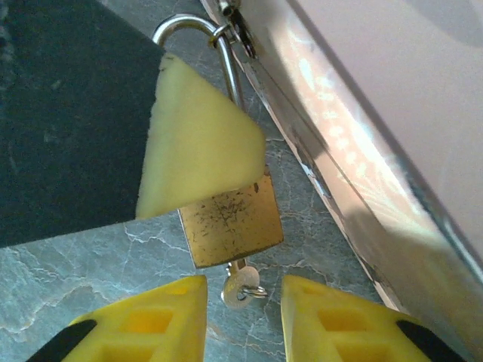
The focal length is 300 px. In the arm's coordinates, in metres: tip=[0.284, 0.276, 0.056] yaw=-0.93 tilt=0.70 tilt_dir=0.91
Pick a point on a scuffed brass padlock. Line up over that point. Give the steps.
Scuffed brass padlock: at (234, 222)
Spot straight below the gripper: (264, 276)
Error right in the image ≈ -0.001 m
Error up in the image ≈ 0.021 m
Image right, in the arm's axes = (cos(yaw), sin(yaw)) = (cos(-0.93), sin(-0.93)) = (0.598, -0.802)
Image up, in the arm's axes = (-sin(yaw), cos(yaw)) = (0.802, 0.598)
Move = error right × image right + error up × image up = -0.001 × (0.598, -0.802) + 0.021 × (0.802, 0.598) = (0.016, 0.013) m
Goal = tip + move = (0.284, 0.276) + (0.016, 0.013) = (0.300, 0.289) m
Distance to move = √(0.016² + 0.013²) = 0.021 m
Lined up already (within 0.02 m)? 0.021 ≥ 0.02, so no
